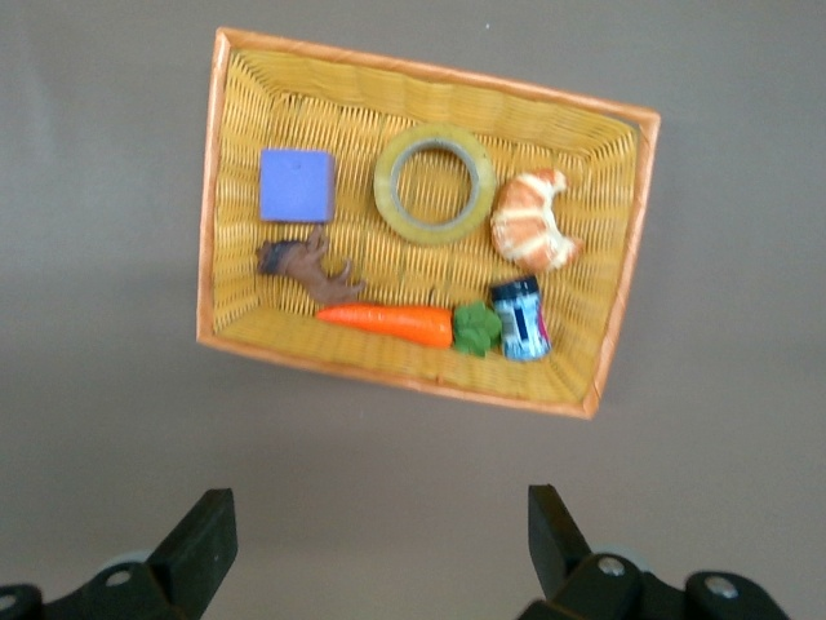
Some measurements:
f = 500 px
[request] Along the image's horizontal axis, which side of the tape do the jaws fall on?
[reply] Left.
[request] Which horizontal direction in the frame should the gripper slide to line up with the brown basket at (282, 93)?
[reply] Left.
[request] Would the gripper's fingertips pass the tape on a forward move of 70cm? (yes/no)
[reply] Yes.
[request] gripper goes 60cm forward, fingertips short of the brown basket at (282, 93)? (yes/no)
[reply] No.
